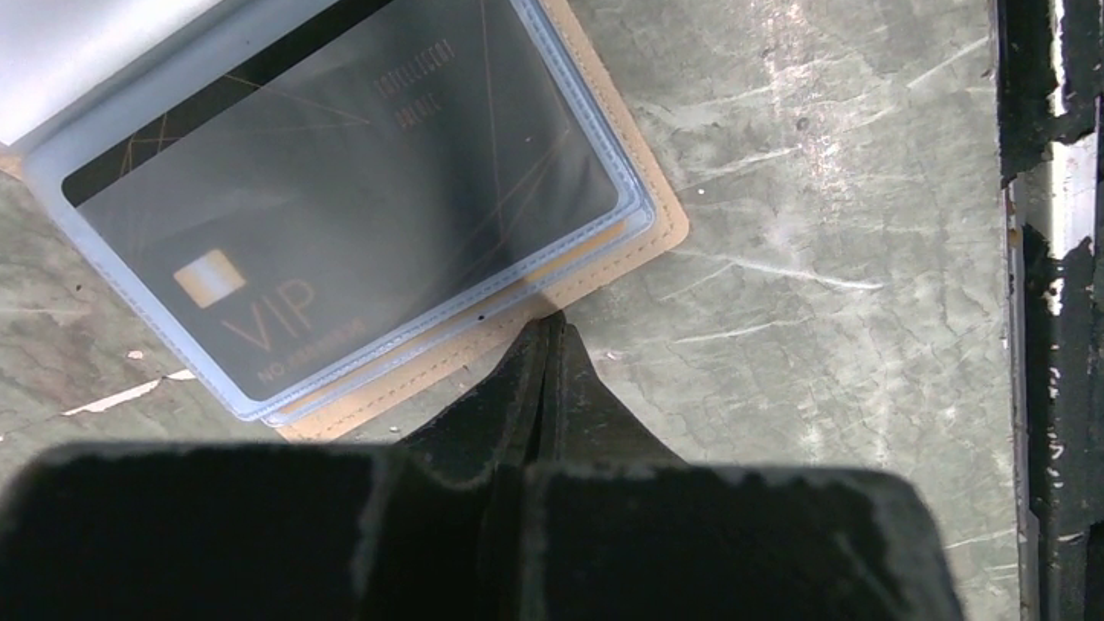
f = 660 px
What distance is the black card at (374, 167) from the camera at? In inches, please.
5 in from the camera.
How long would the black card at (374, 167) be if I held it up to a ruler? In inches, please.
I make the black card at (374, 167) about 3 in.
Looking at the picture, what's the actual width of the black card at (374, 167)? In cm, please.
Just about 5 cm.
